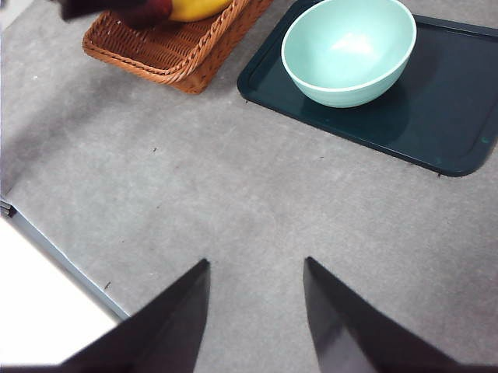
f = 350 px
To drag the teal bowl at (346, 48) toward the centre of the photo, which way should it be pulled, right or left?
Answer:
left
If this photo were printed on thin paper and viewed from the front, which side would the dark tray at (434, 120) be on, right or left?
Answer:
right
